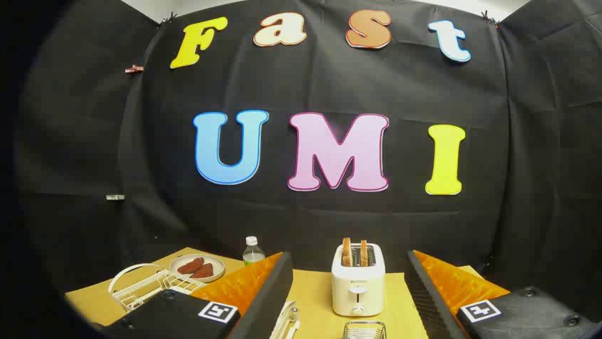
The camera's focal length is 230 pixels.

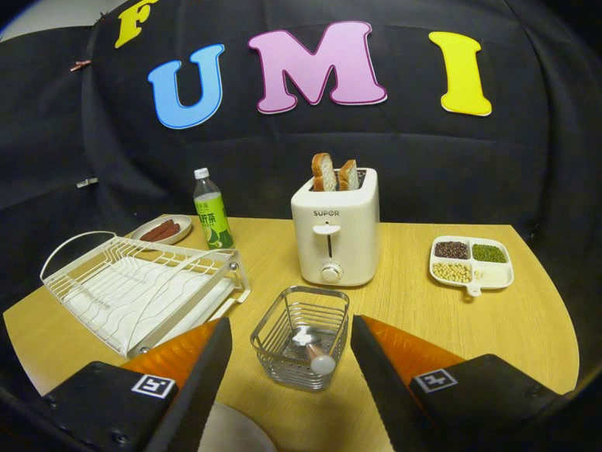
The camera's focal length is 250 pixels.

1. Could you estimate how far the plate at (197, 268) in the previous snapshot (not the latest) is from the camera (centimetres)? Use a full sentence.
Relative to the camera, the plate at (197, 268) in the previous snapshot (not the latest) sits at a depth of 69.0 centimeters.
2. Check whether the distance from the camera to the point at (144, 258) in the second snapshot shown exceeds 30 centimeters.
Yep.
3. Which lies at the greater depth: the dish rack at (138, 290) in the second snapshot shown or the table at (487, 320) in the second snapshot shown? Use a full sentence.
Given the dish rack at (138, 290) in the second snapshot shown and the table at (487, 320) in the second snapshot shown, the farther one from the lens is the dish rack.
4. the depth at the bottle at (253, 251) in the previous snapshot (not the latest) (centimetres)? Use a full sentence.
From the lens, the bottle at (253, 251) in the previous snapshot (not the latest) is about 58.1 centimeters away.
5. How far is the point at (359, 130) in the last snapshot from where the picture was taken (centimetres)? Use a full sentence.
The estimated depth of the point at (359, 130) in the last snapshot from the camera is 60.4 centimeters.
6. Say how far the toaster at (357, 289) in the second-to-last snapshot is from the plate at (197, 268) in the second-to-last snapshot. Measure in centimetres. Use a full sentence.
The Euclidean distance from the toaster at (357, 289) in the second-to-last snapshot to the plate at (197, 268) in the second-to-last snapshot measures 56.4 centimeters.
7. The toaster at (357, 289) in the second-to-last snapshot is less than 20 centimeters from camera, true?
Nope.
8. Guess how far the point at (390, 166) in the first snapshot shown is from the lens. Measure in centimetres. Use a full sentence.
Looking through the camera, the point at (390, 166) in the first snapshot shown is about 77.3 centimeters away.
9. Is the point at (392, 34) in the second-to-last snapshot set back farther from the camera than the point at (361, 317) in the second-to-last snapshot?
Yep.
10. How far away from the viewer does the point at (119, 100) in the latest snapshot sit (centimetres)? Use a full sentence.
The point at (119, 100) in the latest snapshot has a depth from the camera of 73.0 centimeters.
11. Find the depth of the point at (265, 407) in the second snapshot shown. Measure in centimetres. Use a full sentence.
The camera is separated from the point at (265, 407) in the second snapshot shown by 21.1 centimeters.
